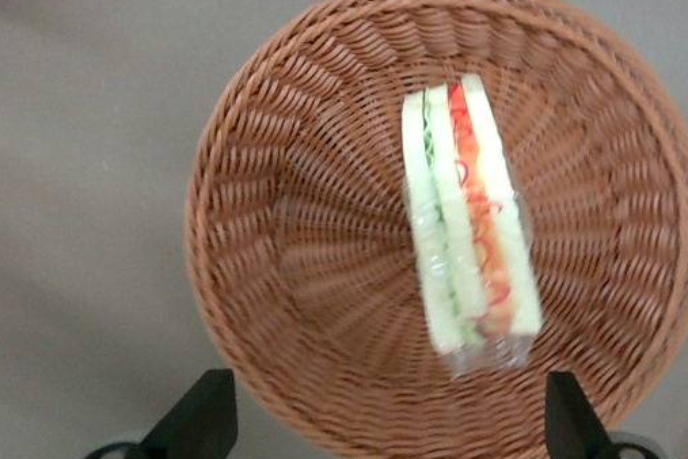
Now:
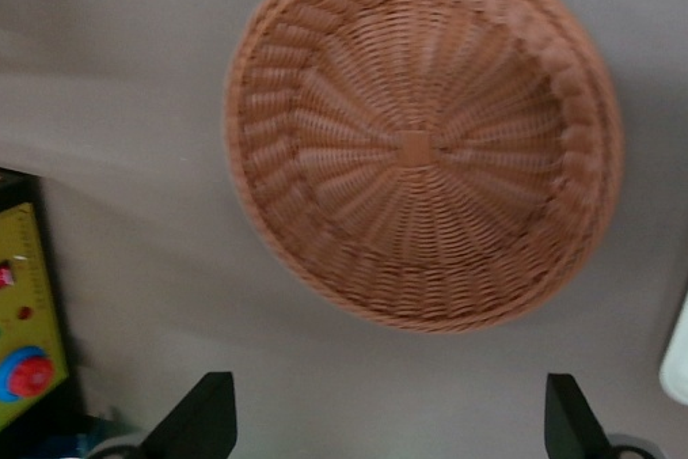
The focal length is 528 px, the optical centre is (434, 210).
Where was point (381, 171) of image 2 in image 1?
[382, 252]
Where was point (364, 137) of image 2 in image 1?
[375, 204]
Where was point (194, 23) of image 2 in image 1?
[193, 2]
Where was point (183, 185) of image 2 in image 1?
[90, 198]
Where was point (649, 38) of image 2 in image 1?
out of view
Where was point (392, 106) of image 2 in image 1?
hidden
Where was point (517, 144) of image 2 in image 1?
[558, 262]
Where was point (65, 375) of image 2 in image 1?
out of view
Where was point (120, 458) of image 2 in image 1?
on the gripper
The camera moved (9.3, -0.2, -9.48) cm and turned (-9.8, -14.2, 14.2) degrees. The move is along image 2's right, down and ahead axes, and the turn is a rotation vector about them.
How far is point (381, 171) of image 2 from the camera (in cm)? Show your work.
Match in image 1: (382, 252)
Lens distortion: small
With the camera's turn undone = (382, 252) rotated by (9.8, 14.2, -14.2) degrees = (513, 157)
Disparity in x = 513 - 381 = 132 px
Pixels from centre = 513 - 434 = 79 px
Depth = (focal length * move right - pixels from centre * move ahead) / disparity = (528 * 9.3 - 79 * (-9.48)) / 132 = (4910.4 - (-748.92)) / 132 = 5659.32 / 132 = 42.9 cm
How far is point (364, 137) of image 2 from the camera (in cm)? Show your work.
Match in image 1: (375, 204)
Lens distortion: small
With the camera's turn undone = (375, 204) rotated by (9.8, 14.2, -14.2) degrees = (495, 112)
Disparity in x = 495 - 364 = 131 px
Pixels from centre = 495 - 434 = 61 px
Depth = (focal length * move right - pixels from centre * move ahead) / disparity = (528 * 9.3 - 61 * (-9.48)) / 131 = (4910.4 - (-578.28)) / 131 = 5488.68 / 131 = 41.9 cm
